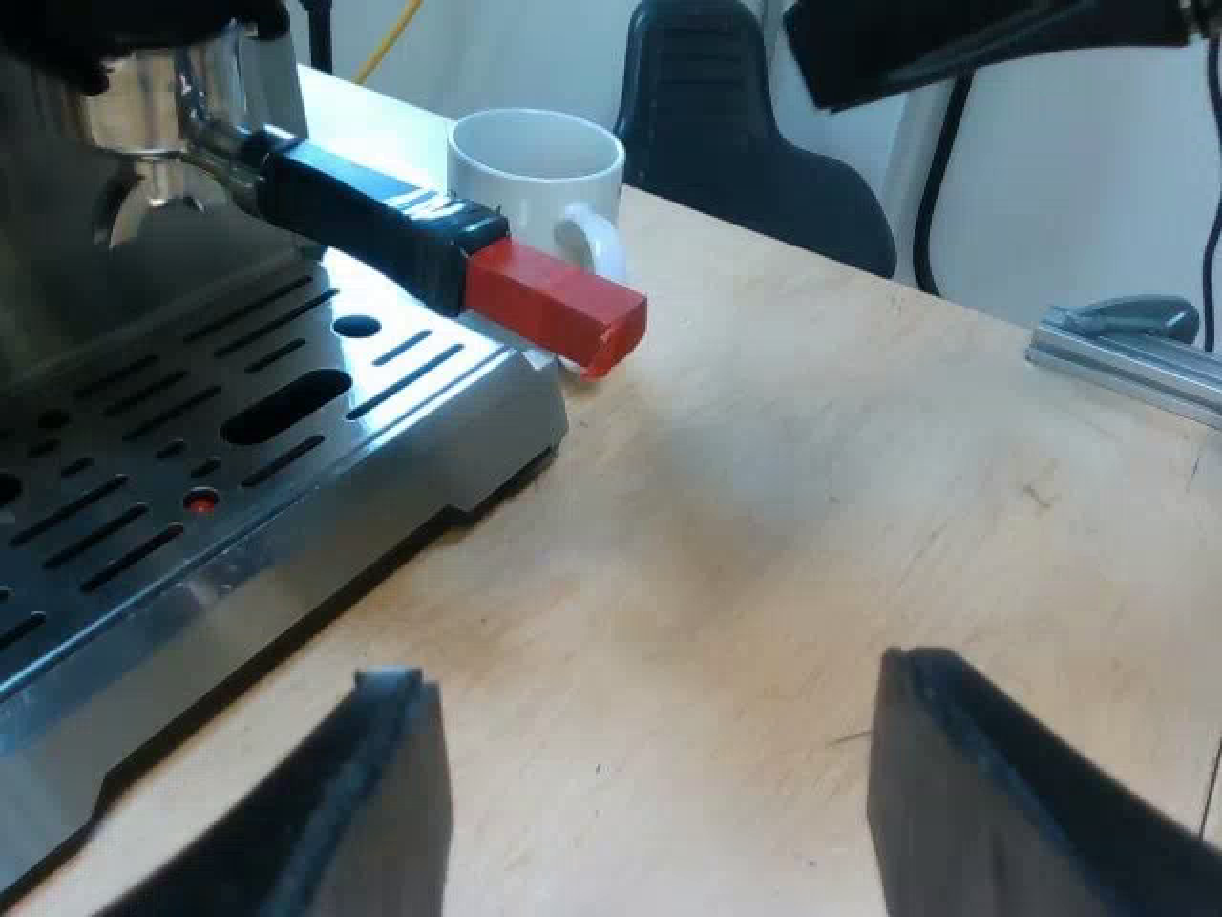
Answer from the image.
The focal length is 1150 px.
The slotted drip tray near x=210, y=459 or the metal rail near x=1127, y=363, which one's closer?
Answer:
slotted drip tray
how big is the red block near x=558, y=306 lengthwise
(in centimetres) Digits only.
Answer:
4.9
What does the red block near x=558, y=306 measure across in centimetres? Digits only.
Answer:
2.3
